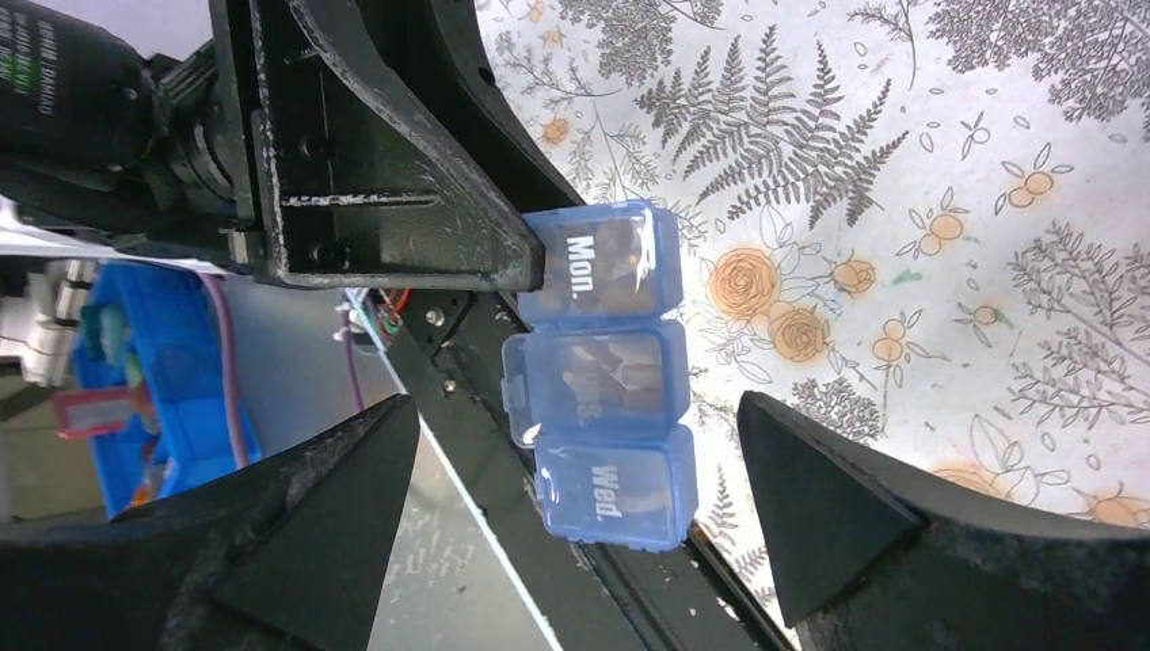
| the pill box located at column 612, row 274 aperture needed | 3.3 centimetres |
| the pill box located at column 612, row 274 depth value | 13.9 centimetres |
